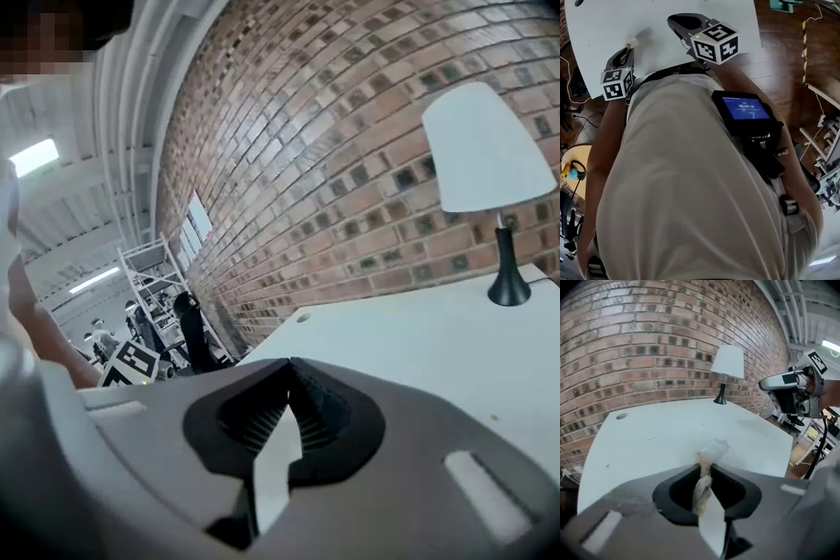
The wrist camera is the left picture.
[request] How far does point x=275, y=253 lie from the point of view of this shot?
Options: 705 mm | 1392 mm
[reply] 705 mm
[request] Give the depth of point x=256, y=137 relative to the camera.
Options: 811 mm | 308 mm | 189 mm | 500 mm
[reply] 500 mm
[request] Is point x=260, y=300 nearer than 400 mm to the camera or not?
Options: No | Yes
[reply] No
